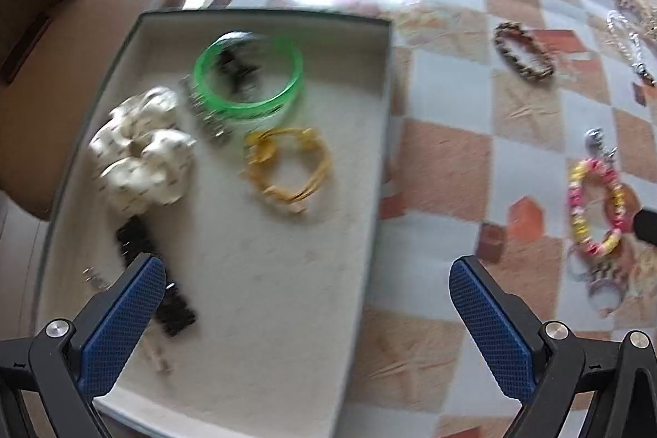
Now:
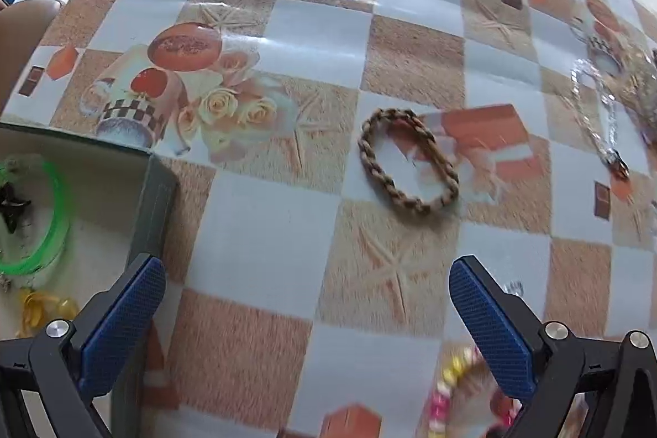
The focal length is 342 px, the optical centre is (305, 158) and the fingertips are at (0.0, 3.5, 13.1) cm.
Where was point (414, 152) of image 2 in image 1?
[524, 48]
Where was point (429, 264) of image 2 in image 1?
[548, 108]
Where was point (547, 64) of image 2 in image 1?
[590, 11]
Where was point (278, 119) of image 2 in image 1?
[445, 24]
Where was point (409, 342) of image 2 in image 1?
[547, 154]
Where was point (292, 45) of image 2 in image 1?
out of view
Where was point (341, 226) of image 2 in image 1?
[495, 82]
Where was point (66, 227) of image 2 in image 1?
[302, 79]
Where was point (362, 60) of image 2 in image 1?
out of view
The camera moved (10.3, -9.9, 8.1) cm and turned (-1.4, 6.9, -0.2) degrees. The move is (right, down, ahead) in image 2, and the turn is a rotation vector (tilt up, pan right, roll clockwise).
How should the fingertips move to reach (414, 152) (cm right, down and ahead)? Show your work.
Same point in image 1: (524, 48)
Lens distortion: too large to triangulate
Depth by eye ≈ 18.1 cm
Right of the camera ≈ 6.0 cm
Down from the camera ≈ -0.3 cm
From the fingertips = (right, down, depth) - fingertips = (6.0, -0.3, 18.1) - (0.0, 3.5, 13.1) = (6.0, -3.8, 5.0) cm
Would the fingertips close on that exact spot? no
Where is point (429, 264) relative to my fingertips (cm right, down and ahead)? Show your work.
Same point in image 1: (548, 108)
Lens distortion: too large to triangulate
Depth by eye ≈ 16.0 cm
Right of the camera ≈ 6.3 cm
Down from the camera ≈ 5.4 cm
From the fingertips = (right, down, depth) - fingertips = (6.3, 5.4, 16.0) - (0.0, 3.5, 13.1) = (6.3, 1.9, 2.9) cm
Would the fingertips close on that exact spot? no
